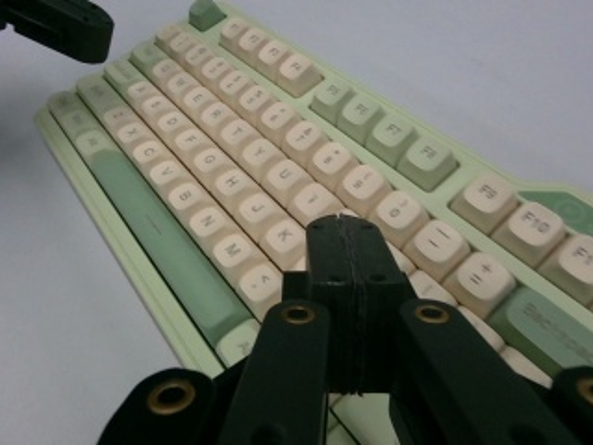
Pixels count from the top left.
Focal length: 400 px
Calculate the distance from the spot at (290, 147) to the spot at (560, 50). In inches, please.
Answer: Around 7.3 in
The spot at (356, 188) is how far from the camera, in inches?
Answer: Around 6.3 in
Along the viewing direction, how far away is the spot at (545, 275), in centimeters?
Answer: Around 13.2 cm
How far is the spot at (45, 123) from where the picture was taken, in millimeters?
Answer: Around 232 mm
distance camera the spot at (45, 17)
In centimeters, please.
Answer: Around 18.3 cm
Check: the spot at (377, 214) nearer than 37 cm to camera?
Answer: Yes
